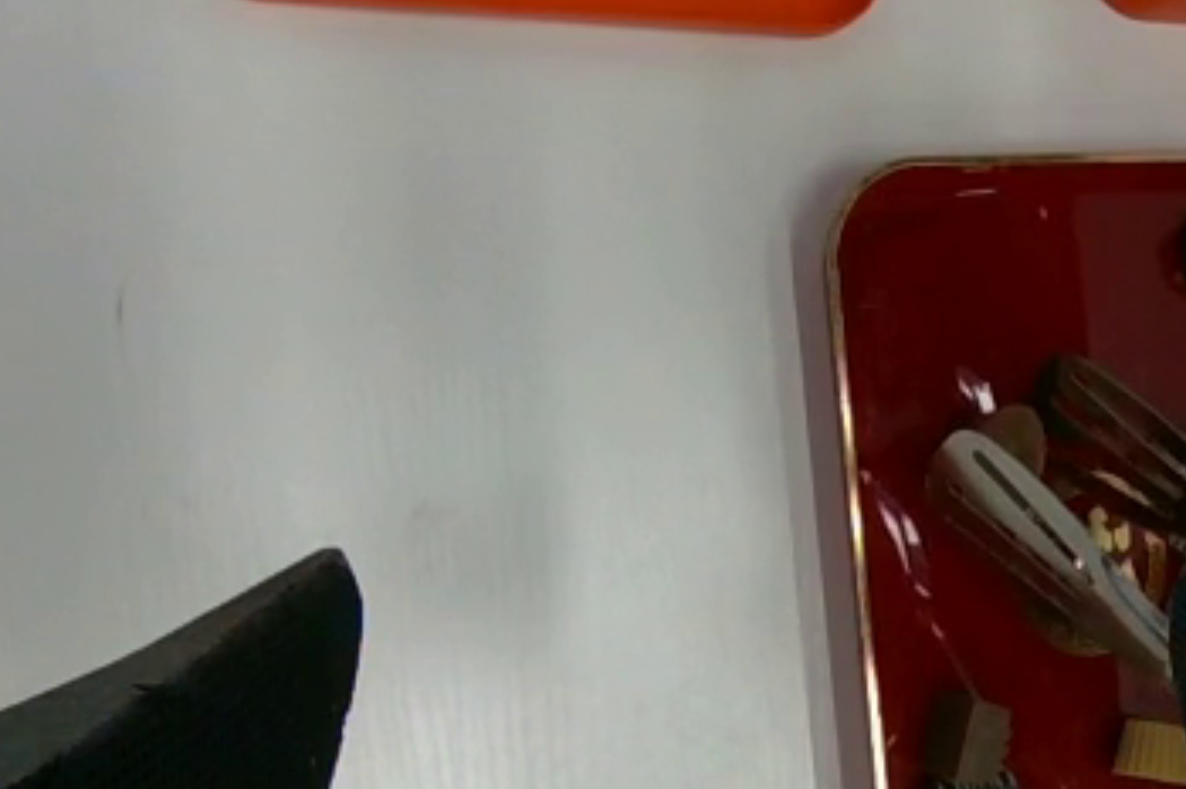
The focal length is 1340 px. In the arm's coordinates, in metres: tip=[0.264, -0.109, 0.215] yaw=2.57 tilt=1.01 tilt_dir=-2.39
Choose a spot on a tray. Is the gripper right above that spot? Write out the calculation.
Tray: at (1089, 292)
Where the gripper would land: (479, 561)
Offset right in the image ≈ 0.180 m
Offset up in the image ≈ 0.079 m
Image right, in the arm's axes = (cos(yaw), sin(yaw)) = (cos(2.57), sin(2.57)) = (-0.841, 0.541)
Image up, in the arm's axes = (-sin(yaw), cos(yaw)) = (-0.541, -0.841)
Move = offset right × image right + offset up × image up = 0.180 × (-0.841, 0.541) + 0.079 × (-0.541, -0.841) = (-0.194, 0.031) m
Target = tip + move = (0.264, -0.109) + (-0.194, 0.031) = (0.070, -0.078) m
Length of the move = √((-0.194)² + 0.031²) = 0.196 m
Lined up (within 0.02 m)? 0.196 ≥ 0.02, so no
